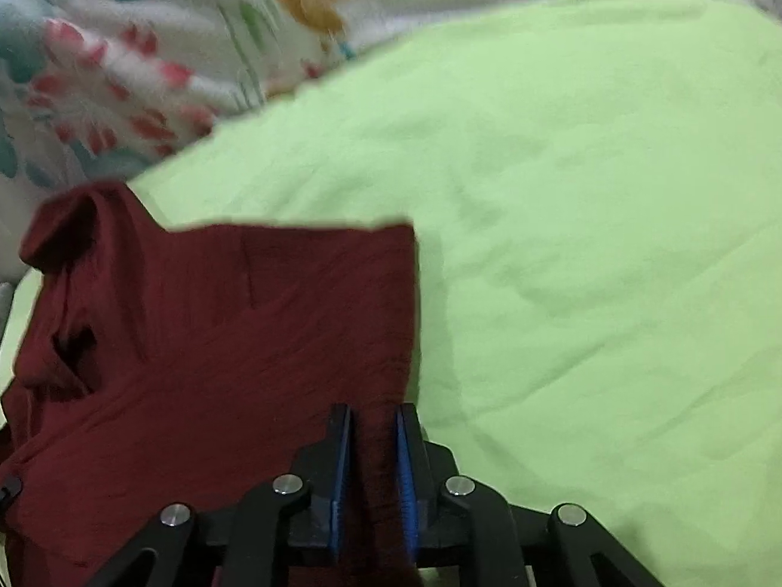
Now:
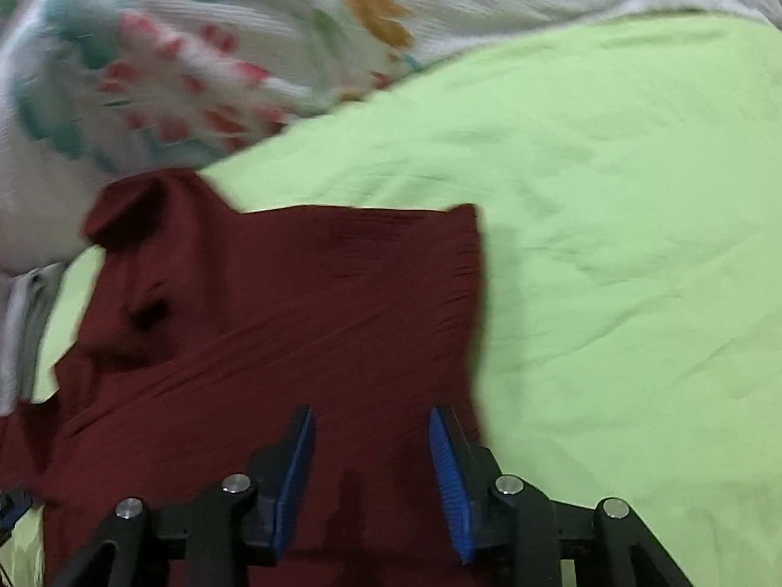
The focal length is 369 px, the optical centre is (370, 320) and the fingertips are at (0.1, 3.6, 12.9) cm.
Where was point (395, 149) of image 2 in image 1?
[318, 148]
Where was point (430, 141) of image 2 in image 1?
[358, 138]
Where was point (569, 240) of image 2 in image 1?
[512, 253]
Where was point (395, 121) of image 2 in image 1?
[321, 116]
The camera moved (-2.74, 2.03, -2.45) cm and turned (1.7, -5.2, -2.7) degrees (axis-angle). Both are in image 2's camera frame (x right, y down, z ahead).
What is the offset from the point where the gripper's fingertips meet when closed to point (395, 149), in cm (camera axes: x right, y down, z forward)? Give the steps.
In image 1: (318, 148)
Lens distortion: too large to triangulate
Estimated depth: about 24.7 cm
Right of the camera: about 1.8 cm
Down from the camera: about -12.5 cm
Offset = (right, down, depth) - fingertips = (1.8, -12.5, 24.7) - (0.1, 3.6, 12.9) = (1.7, -16.1, 11.8) cm
Between the fingers? no
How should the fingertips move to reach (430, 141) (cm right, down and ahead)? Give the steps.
In image 1: (358, 138)
Lens distortion: too large to triangulate
Estimated depth: about 23.5 cm
Right of the camera: about 4.2 cm
Down from the camera: about -12.6 cm
Offset = (right, down, depth) - fingertips = (4.2, -12.6, 23.5) - (0.1, 3.6, 12.9) = (4.1, -16.2, 10.6) cm
Between the fingers? no
